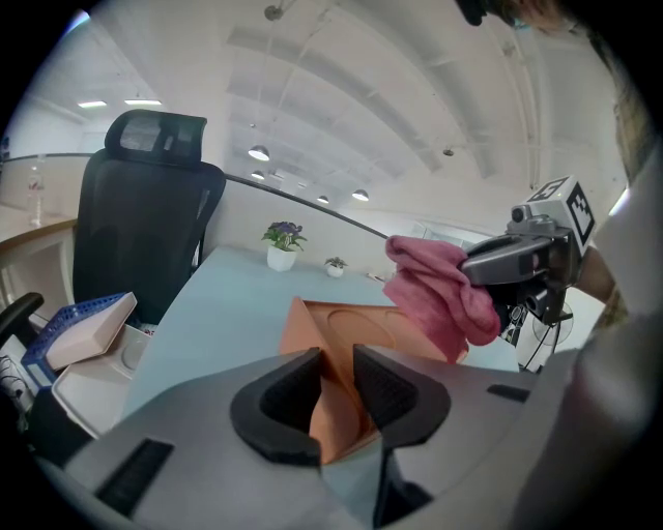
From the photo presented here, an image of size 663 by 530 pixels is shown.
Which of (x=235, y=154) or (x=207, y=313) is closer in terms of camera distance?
(x=207, y=313)

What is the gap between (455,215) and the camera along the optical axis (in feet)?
10.286

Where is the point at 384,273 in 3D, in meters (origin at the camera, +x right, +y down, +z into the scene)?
(0.322, 0.040, 0.958)

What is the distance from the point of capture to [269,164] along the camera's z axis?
459.4 centimetres

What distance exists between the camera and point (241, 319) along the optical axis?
216 millimetres

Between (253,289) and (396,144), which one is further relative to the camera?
(396,144)

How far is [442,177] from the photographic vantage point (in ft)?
10.841

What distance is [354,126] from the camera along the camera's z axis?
2928 millimetres

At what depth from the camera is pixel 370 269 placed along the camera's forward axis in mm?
887

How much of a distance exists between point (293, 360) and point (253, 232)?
1.884 ft

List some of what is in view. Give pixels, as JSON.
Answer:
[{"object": "cloth", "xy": [440, 296]}, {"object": "black office chair", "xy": [155, 206]}]

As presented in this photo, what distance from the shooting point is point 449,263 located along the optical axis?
0.129 m

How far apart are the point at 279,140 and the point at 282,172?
1.388 m

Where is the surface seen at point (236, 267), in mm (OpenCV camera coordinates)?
(-256, 0, 373)

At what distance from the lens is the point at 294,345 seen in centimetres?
14.1

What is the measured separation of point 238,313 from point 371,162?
508.2 centimetres

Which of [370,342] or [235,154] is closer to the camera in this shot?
[370,342]

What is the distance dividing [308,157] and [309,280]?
5261 mm
